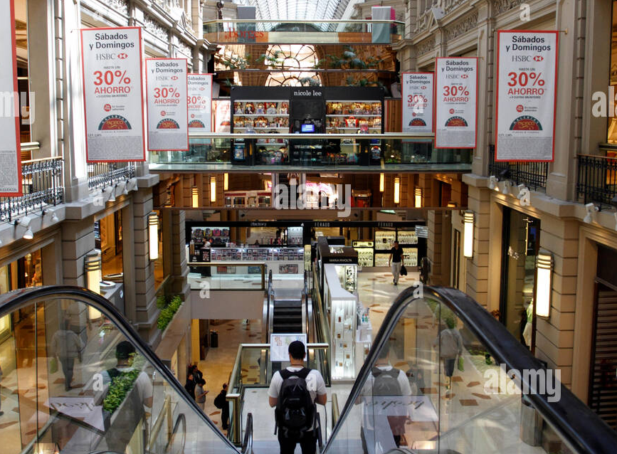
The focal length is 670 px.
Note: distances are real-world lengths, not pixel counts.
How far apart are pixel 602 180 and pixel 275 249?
1241cm

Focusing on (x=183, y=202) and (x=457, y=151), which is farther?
(x=183, y=202)

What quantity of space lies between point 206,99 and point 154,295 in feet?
18.6

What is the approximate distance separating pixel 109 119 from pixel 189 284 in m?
11.5

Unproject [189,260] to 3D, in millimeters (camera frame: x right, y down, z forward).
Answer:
(-4254, 1214, 23893)

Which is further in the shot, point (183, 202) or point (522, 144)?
point (183, 202)

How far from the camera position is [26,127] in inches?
538

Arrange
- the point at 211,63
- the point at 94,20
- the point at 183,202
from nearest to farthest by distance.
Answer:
the point at 94,20 → the point at 183,202 → the point at 211,63

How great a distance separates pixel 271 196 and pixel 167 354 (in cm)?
538

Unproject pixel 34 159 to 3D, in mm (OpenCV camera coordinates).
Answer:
(-4487, -1112, 10956)

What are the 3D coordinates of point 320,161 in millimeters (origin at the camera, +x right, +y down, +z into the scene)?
(339, -1835, 18620)

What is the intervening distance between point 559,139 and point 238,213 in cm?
1894

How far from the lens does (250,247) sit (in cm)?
2191

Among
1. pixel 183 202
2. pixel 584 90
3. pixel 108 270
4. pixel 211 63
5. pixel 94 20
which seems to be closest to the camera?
pixel 584 90

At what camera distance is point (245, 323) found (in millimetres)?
25850

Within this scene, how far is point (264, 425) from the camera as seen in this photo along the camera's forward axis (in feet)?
39.1

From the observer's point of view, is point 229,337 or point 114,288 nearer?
point 114,288

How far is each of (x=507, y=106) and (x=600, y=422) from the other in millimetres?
9084

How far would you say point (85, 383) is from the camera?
5.69 metres

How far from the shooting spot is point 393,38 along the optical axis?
30.1m

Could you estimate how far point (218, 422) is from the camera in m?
16.0

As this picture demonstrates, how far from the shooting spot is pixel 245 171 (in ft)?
61.0

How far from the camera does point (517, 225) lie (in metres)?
14.9
